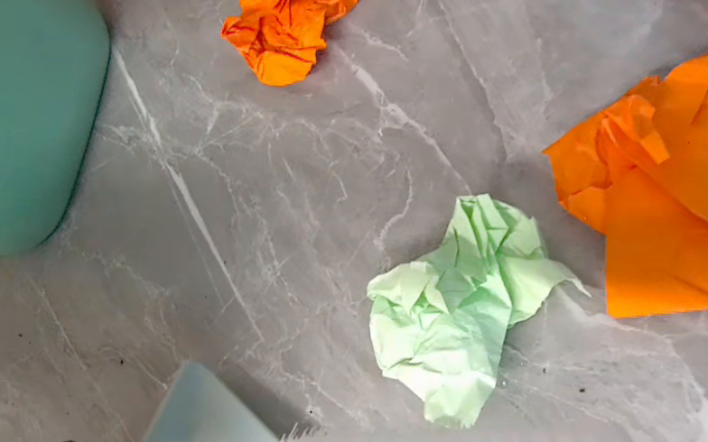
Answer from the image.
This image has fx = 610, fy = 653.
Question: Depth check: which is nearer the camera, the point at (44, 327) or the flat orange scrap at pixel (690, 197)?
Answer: The flat orange scrap at pixel (690, 197).

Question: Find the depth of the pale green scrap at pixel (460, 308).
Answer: 10.5 in.

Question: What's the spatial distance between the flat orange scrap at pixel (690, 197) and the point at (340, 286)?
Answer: 7.0 in.

